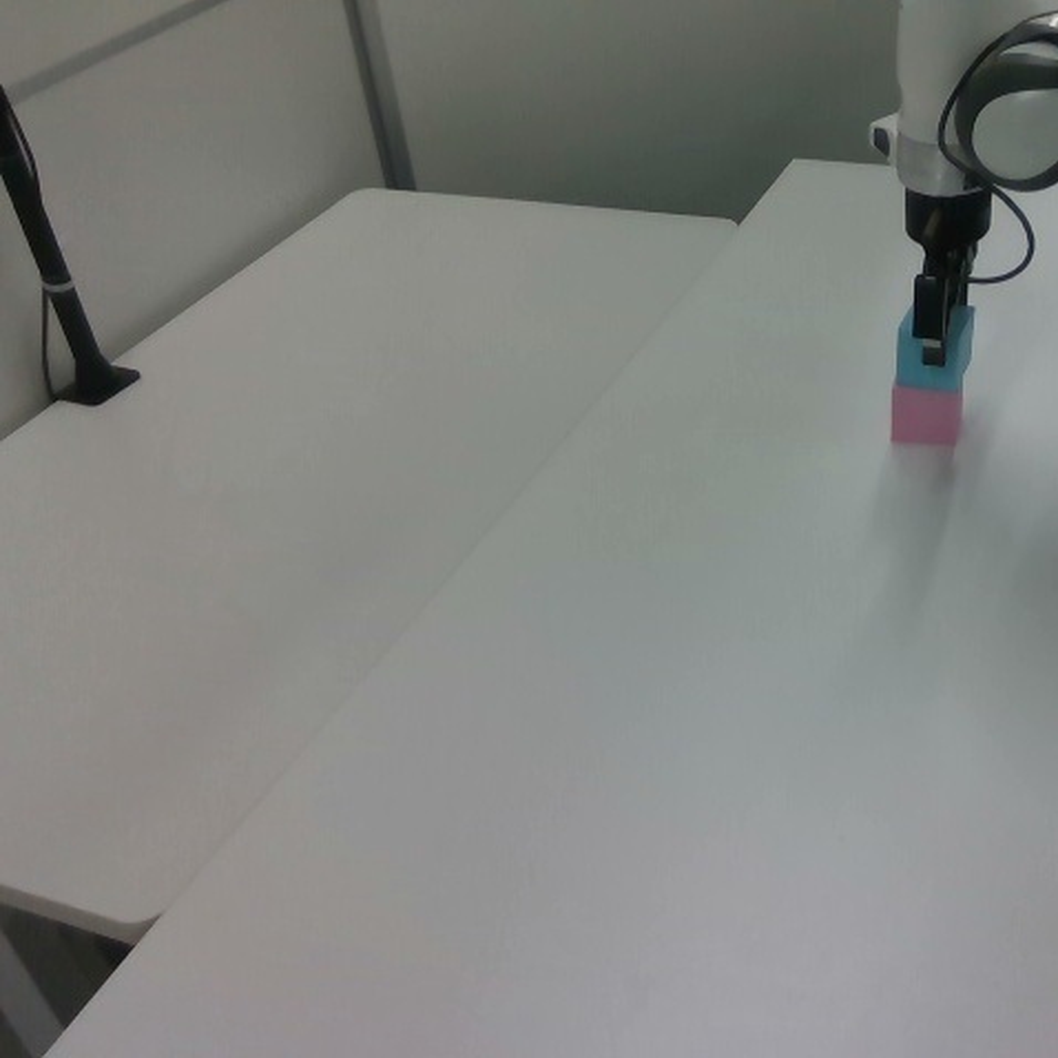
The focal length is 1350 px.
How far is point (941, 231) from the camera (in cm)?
116.8
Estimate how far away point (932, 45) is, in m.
1.054
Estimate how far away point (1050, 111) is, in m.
0.964
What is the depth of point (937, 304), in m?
1.180
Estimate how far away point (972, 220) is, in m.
1.162
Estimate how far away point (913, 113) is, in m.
1.109
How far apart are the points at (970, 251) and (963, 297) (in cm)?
8.4
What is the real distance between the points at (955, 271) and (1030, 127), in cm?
24.1
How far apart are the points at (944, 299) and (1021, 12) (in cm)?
24.4
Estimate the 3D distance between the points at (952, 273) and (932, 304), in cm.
4.1
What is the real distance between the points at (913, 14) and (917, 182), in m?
0.141
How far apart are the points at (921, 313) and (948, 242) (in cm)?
6.5
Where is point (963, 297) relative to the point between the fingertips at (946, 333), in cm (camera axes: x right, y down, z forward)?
2.0, -3.7, 1.8
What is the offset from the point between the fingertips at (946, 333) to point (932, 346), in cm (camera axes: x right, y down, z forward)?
-2.2, 2.0, -5.4
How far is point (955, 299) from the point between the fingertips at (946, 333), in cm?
7.8
